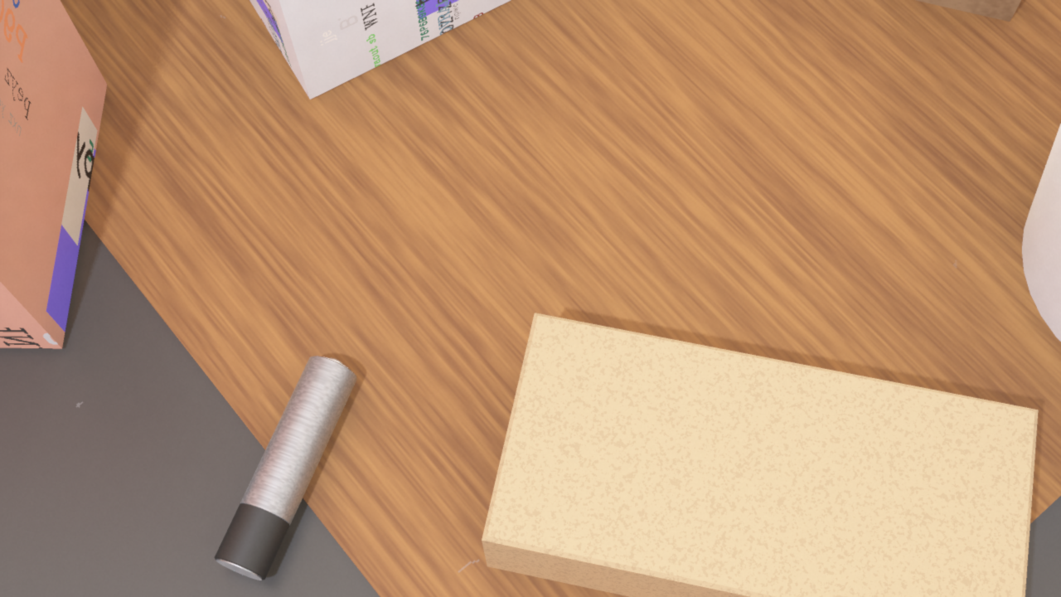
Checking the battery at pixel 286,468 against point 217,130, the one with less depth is the battery at pixel 286,468.
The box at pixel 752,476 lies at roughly 243 millimetres from the camera.
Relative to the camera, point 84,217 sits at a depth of 292 millimetres.
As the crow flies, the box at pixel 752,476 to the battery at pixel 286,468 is 88 millimetres.
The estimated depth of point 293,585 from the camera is 260 millimetres.
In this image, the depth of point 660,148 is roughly 297 millimetres.
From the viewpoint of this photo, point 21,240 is 258 millimetres away.
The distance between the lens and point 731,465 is 243 millimetres.
